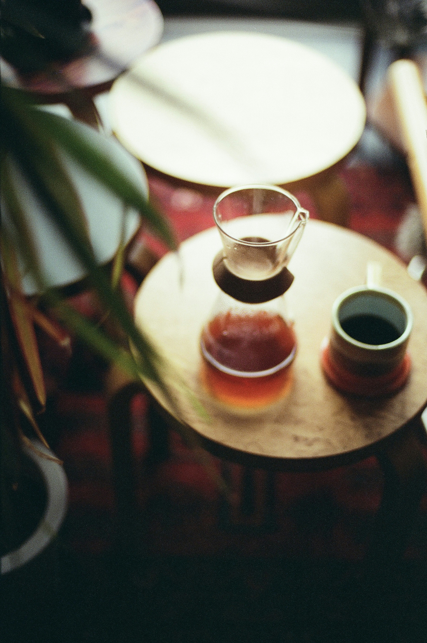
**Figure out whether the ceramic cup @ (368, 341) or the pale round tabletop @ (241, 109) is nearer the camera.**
The ceramic cup.

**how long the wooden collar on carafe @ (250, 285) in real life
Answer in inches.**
Approx. 2.7 inches.

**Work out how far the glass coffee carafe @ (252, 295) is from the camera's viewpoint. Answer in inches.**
Approx. 30.8 inches.

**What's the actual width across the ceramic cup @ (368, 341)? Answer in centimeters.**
Approx. 7.8 centimeters.

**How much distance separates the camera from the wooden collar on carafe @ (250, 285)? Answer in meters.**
Approx. 0.779 meters.

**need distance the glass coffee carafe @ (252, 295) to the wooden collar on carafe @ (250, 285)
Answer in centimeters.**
Approx. 1.0 centimeters.

